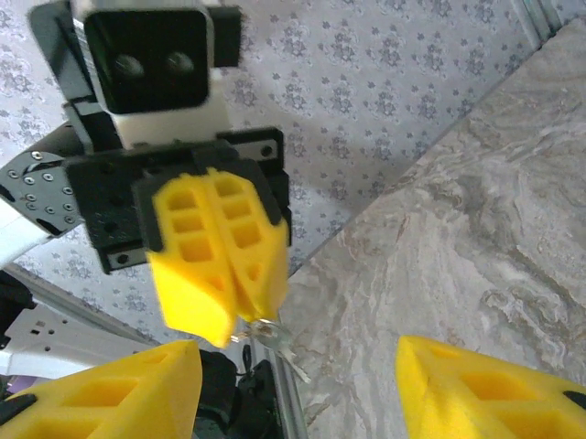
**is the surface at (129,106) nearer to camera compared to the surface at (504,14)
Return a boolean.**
true

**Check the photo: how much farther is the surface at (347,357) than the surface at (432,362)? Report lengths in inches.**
My estimate is 15.9 inches.

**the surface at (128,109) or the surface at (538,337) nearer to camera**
The surface at (128,109).

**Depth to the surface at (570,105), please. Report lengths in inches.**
The depth is 18.8 inches.

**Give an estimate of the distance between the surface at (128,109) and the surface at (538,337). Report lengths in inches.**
Approximately 15.1 inches.

